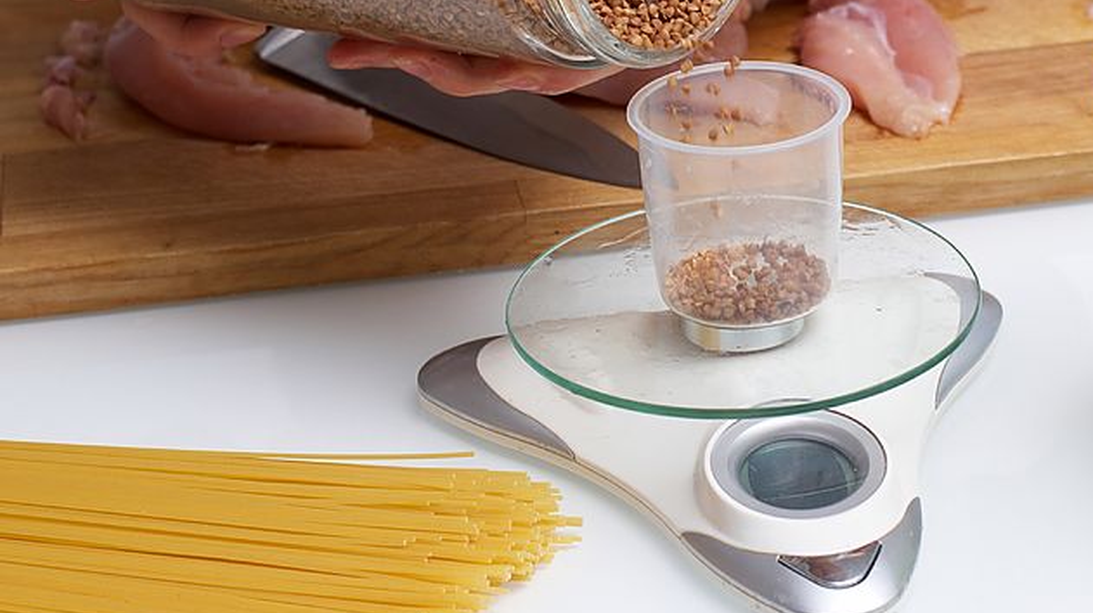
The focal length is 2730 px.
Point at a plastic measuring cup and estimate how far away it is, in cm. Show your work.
Position in the image: (742, 198)
Edge pixels: (742, 63), (745, 350)
Size in the image = sqrt((745 - 742)**2 + (350 - 63)**2) = 287 px
Physical size ~ 9.2 cm
Depth = focal length * physical size / size in the image = 2730 * 9.2 / 287 = 87.5 cm
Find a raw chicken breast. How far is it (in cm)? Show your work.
Position in the image: (224, 96)
Edge pixels: (106, 58), (366, 141)
Size in the image = sqrt((366 - 106)**2 + (141 - 58)**2) = 273 px
Physical size ~ 10.4 cm
Depth = focal length * physical size / size in the image = 2730 * 10.4 / 273 = 104.0 cm
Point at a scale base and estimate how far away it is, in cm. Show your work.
Position in the image: (709, 459)
Edge pixels: (423, 402), (917, 516)
Size in the image = sqrt((917 - 423)**2 + (516 - 402)**2) = 507 px
Physical size ~ 15.5 cm
Depth = focal length * physical size / size in the image = 2730 * 15.5 / 507 = 83.5 cm
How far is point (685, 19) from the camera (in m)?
0.904
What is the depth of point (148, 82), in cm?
106.2
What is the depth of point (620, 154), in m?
1.020
